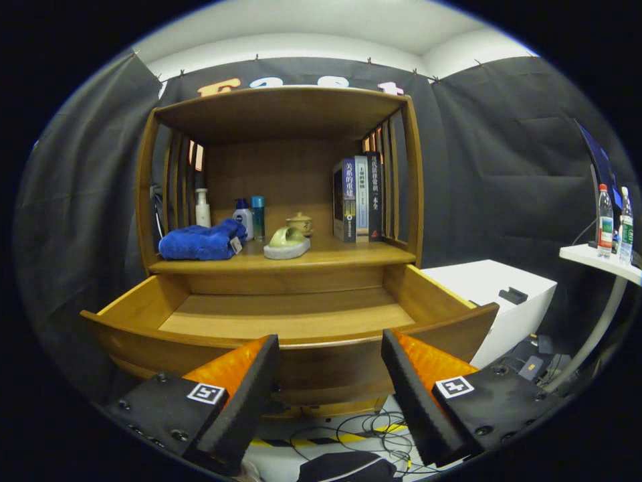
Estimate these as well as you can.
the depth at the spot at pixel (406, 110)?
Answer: The spot at pixel (406, 110) sits about 365 mm away.
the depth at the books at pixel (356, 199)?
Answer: The books at pixel (356, 199) sits about 544 mm away.
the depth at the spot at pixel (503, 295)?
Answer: The spot at pixel (503, 295) sits about 411 mm away.
